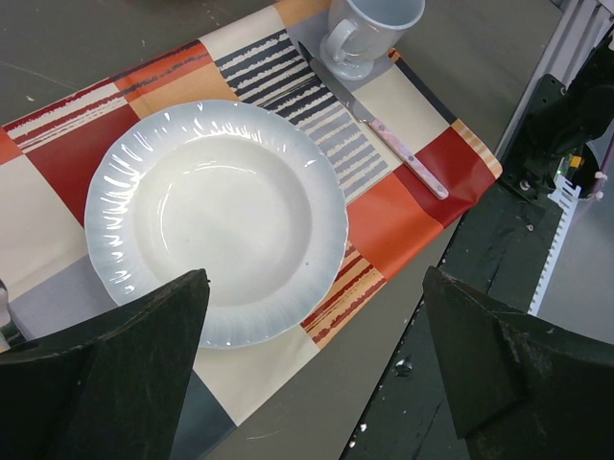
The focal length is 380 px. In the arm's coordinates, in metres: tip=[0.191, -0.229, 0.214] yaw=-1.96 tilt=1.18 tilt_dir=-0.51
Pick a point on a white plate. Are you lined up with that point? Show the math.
White plate: pixel (214, 186)
Spot straight below the gripper: (262, 311)
Gap right in the picture ≈ -0.045 m
Gap up in the picture ≈ 0.110 m
Picture right, in the arm's axes = (cos(yaw), sin(yaw)) = (cos(-1.96), sin(-1.96)) = (-0.379, -0.925)
Picture up, in the arm's axes = (-sin(yaw), cos(yaw)) = (0.925, -0.379)
Move = gap right × picture right + gap up × picture up = -0.045 × (-0.379, -0.925) + 0.110 × (0.925, -0.379) = (0.119, 0.000) m
Goal = tip + move = (0.191, -0.229) + (0.119, 0.000) = (0.310, -0.229) m
Length of the move = √(0.119² + 0.000²) = 0.119 m
Lined up (within 0.02 m)? 0.119 ≥ 0.02, so no
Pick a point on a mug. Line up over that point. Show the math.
Mug: pixel (366, 28)
Spot straight below the gripper: (262, 311)
Gap right in the picture ≈ 0.076 m
Gap up in the picture ≈ 0.245 m
Picture right, in the arm's axes = (cos(yaw), sin(yaw)) = (cos(-1.96), sin(-1.96)) = (-0.379, -0.925)
Picture up, in the arm's axes = (-sin(yaw), cos(yaw)) = (0.925, -0.379)
Move = gap right × picture right + gap up × picture up = 0.076 × (-0.379, -0.925) + 0.245 × (0.925, -0.379) = (0.198, -0.163) m
Goal = tip + move = (0.191, -0.229) + (0.198, -0.163) = (0.389, -0.392) m
Length of the move = √(0.198² + (-0.163)²) = 0.256 m
Lined up before the move (within 0.02 m)? 0.256 ≥ 0.02, so no
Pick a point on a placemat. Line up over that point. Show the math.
Placemat: pixel (250, 62)
Spot straight below the gripper: (262, 311)
Gap right in the picture ≈ -0.020 m
Gap up in the picture ≈ 0.251 m
Picture right, in the arm's axes = (cos(yaw), sin(yaw)) = (cos(-1.96), sin(-1.96)) = (-0.379, -0.925)
Picture up, in the arm's axes = (-sin(yaw), cos(yaw)) = (0.925, -0.379)
Move = gap right × picture right + gap up × picture up = -0.020 × (-0.379, -0.925) + 0.251 × (0.925, -0.379) = (0.240, -0.077) m
Goal = tip + move = (0.191, -0.229) + (0.240, -0.077) = (0.431, -0.306) m
Length of the move = √(0.240² + (-0.077)²) = 0.252 m
Lined up before the move (within 0.02 m)? 0.252 ≥ 0.02, so no
